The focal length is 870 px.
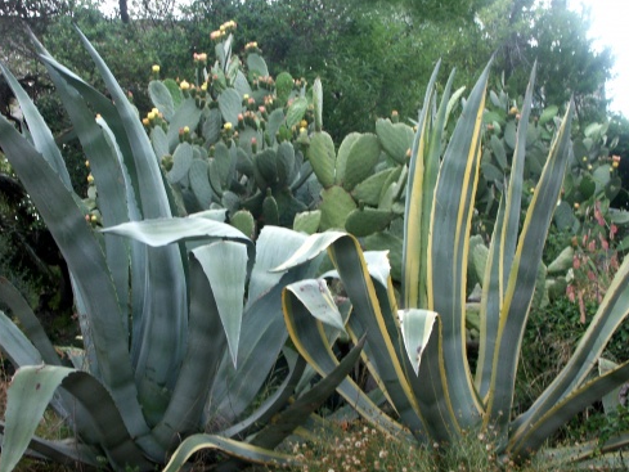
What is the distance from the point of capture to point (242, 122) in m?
5.32

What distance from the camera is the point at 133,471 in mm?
3132

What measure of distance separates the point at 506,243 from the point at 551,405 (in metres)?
0.62

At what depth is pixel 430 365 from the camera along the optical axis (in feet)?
9.61

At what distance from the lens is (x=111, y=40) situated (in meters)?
12.4

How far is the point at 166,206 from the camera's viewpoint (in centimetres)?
319

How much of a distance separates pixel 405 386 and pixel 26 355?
1.44 metres

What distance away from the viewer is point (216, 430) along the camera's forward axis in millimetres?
3239

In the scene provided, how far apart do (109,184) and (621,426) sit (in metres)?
2.05

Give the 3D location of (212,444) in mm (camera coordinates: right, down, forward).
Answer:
(-339, 695, 2917)

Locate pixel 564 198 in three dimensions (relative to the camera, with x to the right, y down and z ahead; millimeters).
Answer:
(1860, -278, 6561)

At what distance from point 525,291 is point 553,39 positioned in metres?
18.1

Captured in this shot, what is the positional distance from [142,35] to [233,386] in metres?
10.9

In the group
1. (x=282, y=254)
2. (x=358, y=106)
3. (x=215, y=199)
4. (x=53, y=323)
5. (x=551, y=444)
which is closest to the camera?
(x=282, y=254)

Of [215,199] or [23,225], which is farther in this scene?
[23,225]

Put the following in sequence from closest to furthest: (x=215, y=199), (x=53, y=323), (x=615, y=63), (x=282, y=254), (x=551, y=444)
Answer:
(x=282, y=254) < (x=551, y=444) < (x=215, y=199) < (x=53, y=323) < (x=615, y=63)

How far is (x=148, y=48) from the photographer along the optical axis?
1255cm

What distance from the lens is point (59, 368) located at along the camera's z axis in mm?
2587

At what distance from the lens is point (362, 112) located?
42.8ft

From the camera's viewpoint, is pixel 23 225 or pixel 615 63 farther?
pixel 615 63

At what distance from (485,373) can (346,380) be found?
53cm

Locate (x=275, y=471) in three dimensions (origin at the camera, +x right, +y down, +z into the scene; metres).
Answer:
(-0.14, 0.87, 3.24)

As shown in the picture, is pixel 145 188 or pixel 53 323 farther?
pixel 53 323
